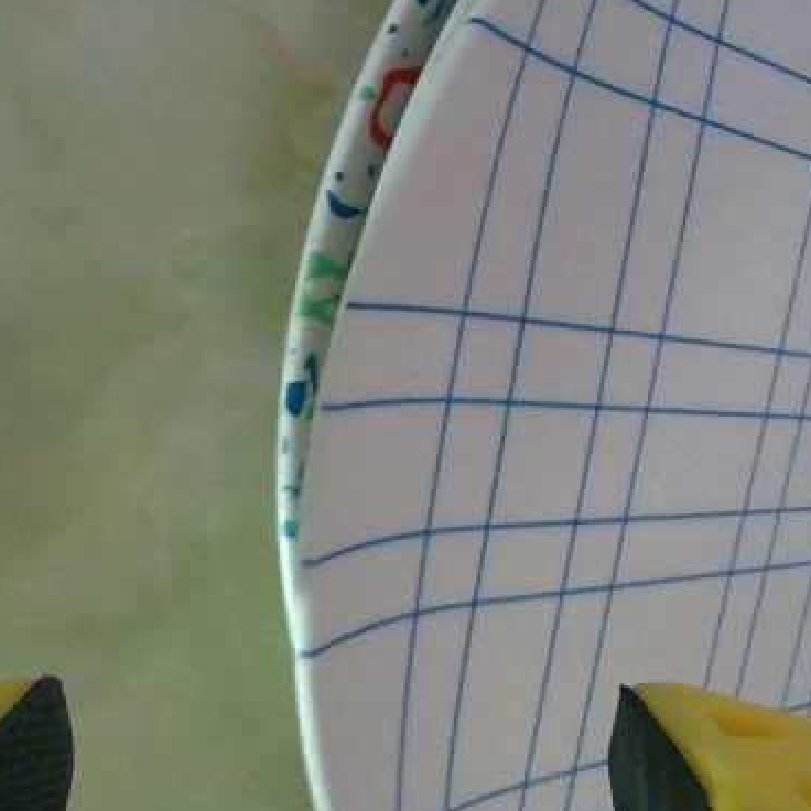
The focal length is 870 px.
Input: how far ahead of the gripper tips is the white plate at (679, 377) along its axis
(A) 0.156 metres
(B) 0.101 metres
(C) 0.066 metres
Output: C
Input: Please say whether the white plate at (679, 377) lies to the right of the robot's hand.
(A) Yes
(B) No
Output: A
